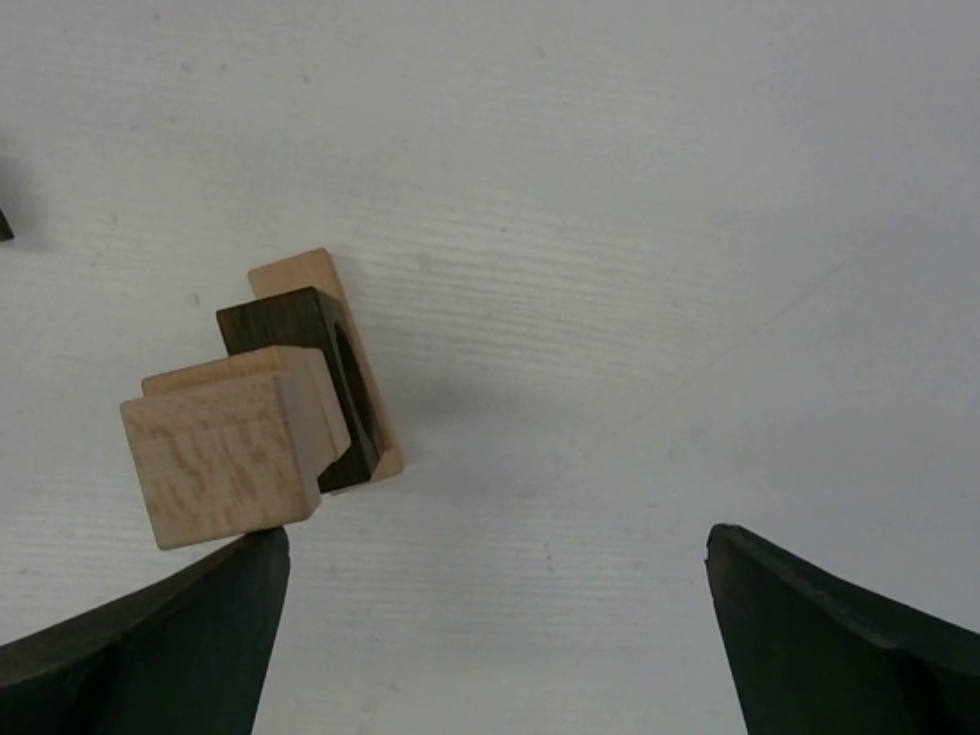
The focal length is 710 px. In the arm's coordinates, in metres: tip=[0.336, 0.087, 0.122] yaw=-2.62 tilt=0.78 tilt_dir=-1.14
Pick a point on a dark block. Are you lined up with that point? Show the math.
Dark block: pixel (303, 317)
Where the gripper would land if lowered straight down: (479, 450)
Gap right in the image ≈ -0.053 m
Gap up in the image ≈ 0.048 m
Image right, in the arm's axes = (cos(yaw), sin(yaw)) = (cos(-2.62), sin(-2.62)) = (-0.867, -0.498)
Image up, in the arm's axes = (-sin(yaw), cos(yaw)) = (0.498, -0.867)
Move = gap right × image right + gap up × image up = -0.053 × (-0.867, -0.498) + 0.048 × (0.498, -0.867) = (0.070, -0.015) m
New position = tip + move = (0.336, 0.087) + (0.070, -0.015) = (0.406, 0.072) m
Distance to move = √(0.070² + (-0.015)²) = 0.072 m
Lined up (within 0.02 m)? 0.072 ≥ 0.02, so no
